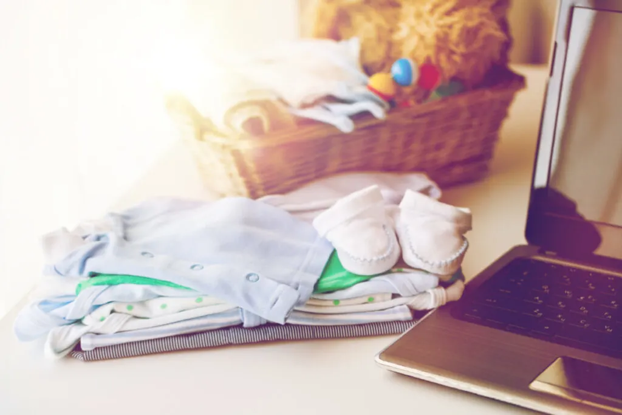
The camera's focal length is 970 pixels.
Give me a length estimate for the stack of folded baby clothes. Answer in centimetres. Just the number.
33.9
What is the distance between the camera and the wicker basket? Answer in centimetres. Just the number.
88.6
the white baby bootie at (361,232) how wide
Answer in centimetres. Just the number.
4.7
